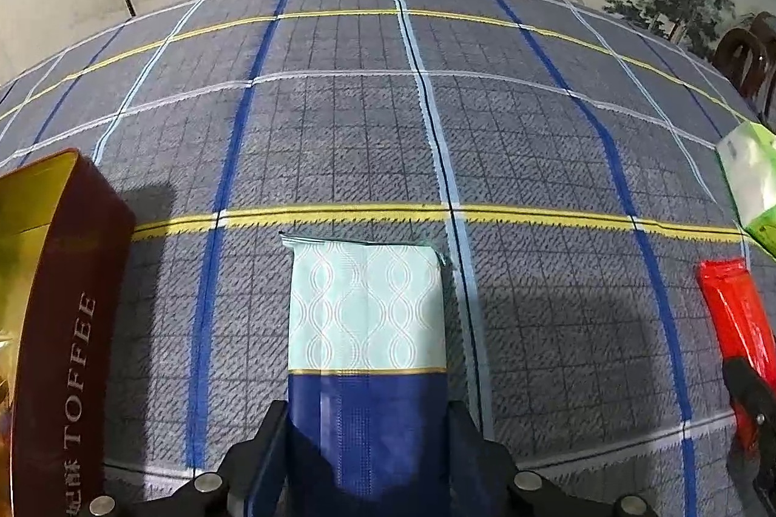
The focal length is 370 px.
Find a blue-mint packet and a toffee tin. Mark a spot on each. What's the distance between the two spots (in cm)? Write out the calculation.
Blue-mint packet: at (367, 327), depth ≈ 11.7 cm
Toffee tin: at (67, 327), depth ≈ 10.5 cm
Offset in the image plane ≈ 11.1 cm
Depth offset = 11.7 − 10.5 = 1.2 cm
Total distance = √(offset in the image plane² + depth offset²) = √(11.1² + 1.2²) = 11.2 cm
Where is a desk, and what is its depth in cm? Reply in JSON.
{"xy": [552, 145], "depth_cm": 17.3}
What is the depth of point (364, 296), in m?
0.121
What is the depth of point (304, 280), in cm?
12.5
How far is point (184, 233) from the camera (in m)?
0.152
